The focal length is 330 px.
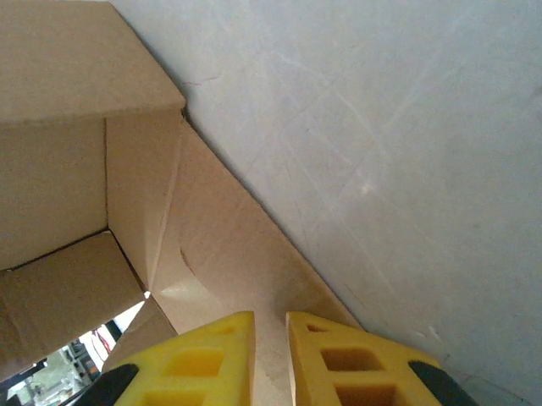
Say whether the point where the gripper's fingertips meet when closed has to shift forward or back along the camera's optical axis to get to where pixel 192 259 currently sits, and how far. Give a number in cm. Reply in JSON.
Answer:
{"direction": "forward", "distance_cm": 3.6}

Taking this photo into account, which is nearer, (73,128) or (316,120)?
(316,120)

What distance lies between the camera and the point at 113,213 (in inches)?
7.14

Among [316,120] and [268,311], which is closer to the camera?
[316,120]

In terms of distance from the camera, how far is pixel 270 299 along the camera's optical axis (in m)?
0.100

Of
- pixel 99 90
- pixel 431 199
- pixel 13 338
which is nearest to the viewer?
pixel 431 199

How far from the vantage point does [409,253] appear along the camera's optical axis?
0.199ft

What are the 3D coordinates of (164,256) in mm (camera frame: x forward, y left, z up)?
(151, 47, -24)

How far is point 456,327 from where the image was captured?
6.0 centimetres

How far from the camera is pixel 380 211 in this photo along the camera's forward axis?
62 mm

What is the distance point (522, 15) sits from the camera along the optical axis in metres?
0.038

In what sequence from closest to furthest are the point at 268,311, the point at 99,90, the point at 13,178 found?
the point at 99,90 < the point at 268,311 < the point at 13,178

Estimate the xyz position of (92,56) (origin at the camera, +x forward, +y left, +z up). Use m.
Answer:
(0.084, 0.044, 0.038)

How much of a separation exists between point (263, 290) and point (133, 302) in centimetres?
12.7

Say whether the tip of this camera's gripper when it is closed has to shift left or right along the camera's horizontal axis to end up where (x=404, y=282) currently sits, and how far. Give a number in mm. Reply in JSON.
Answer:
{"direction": "right", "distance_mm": 25}

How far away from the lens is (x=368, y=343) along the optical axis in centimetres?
7.0

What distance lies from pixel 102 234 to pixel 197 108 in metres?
0.140

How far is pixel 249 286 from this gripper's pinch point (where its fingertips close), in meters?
0.017

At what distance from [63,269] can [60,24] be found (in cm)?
14.1

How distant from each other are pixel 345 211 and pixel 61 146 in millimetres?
117

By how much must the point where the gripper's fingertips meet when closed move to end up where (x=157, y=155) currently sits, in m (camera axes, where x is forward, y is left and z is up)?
(0.024, 0.040, 0.052)

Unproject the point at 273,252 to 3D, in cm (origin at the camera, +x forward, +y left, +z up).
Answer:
(8.9, -0.2, -1.3)

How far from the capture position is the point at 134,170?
5.36 inches

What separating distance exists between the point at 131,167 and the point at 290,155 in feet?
0.294

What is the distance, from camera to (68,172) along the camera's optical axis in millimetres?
142

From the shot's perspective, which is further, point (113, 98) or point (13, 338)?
point (13, 338)

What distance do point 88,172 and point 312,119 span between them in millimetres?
125
